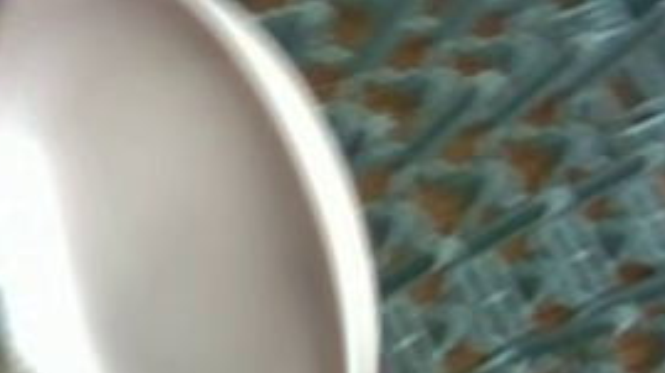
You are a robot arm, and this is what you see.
[INFO] pixel (105, 270) distance from viewpoint (cm): 25.6
[INFO] pixel (241, 35) distance from viewpoint (cm): 17.7
[INFO] pixel (352, 13) distance from viewpoint (cm): 40.5
[INFO] pixel (641, 352) distance from viewpoint (cm): 39.5
[INFO] pixel (228, 324) distance from viewpoint (cm): 22.2
